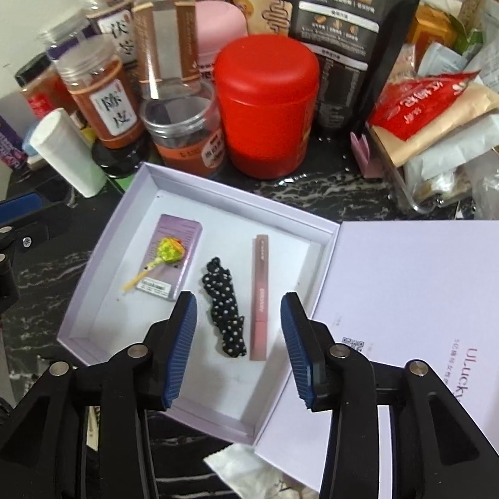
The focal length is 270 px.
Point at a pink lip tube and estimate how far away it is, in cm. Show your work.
Location: (260, 296)
Endpoints: (258, 361), (262, 234)
Apparent span = √((262 - 258)² + (361 - 234)²) = 127 px
Real span ≈ 13.0 cm
Distance from the camera = focal length × real span / apparent span = 270 × 13.0 / 127 = 27.6 cm
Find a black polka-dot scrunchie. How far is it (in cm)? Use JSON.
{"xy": [224, 305], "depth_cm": 25.4}
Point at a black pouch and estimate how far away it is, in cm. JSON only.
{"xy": [324, 15], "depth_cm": 20.3}
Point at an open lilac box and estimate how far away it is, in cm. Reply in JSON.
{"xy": [239, 197], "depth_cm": 27.6}
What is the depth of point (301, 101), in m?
0.217
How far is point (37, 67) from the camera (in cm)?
24.1
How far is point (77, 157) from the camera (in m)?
0.283
